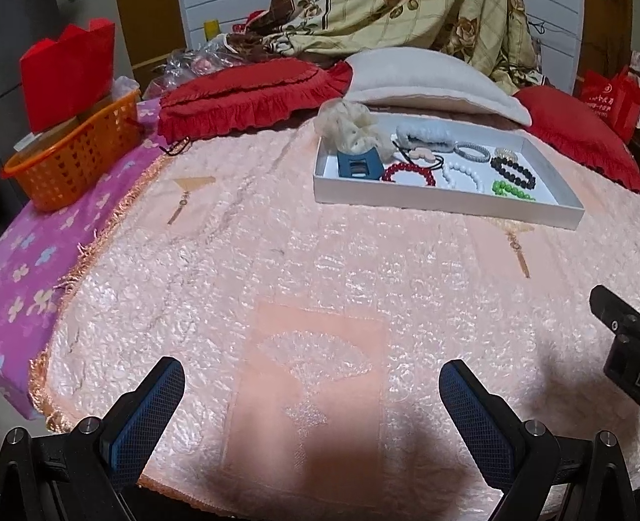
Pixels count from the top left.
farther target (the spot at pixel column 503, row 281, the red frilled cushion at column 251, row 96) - The red frilled cushion at column 251, row 96.
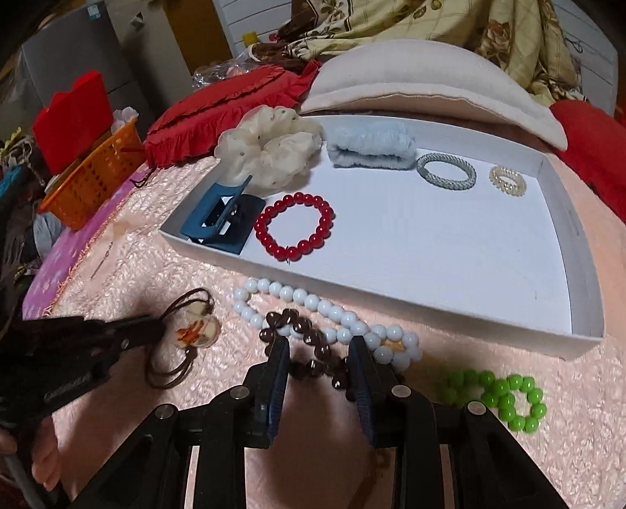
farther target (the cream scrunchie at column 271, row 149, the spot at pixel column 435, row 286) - The cream scrunchie at column 271, row 149.
